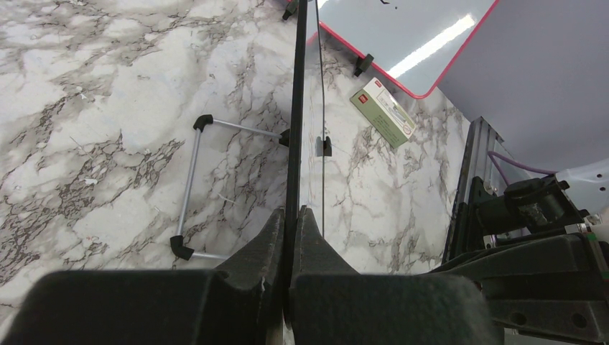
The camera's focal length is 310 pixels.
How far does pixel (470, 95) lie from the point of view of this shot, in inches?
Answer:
28.8in.
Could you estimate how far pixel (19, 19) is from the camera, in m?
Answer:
0.286m.
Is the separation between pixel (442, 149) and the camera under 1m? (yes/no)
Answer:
Yes.
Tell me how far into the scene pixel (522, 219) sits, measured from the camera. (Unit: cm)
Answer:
48.3cm.
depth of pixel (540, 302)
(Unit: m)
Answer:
0.195m.
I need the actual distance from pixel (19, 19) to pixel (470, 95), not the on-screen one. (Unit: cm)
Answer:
79.3cm.
